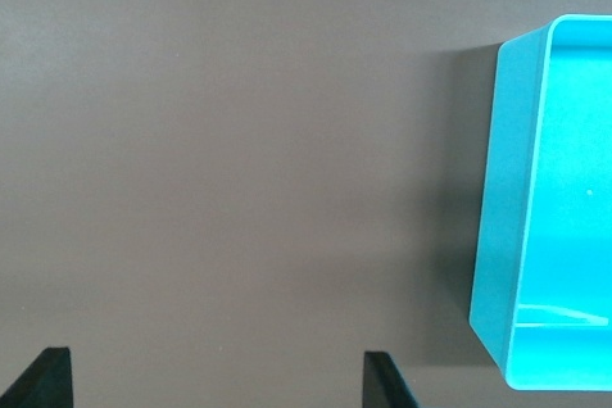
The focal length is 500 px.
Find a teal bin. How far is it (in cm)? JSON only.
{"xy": [566, 300], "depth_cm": 52.6}
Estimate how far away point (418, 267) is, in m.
0.52
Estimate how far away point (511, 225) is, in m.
0.44
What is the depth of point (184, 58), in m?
0.49
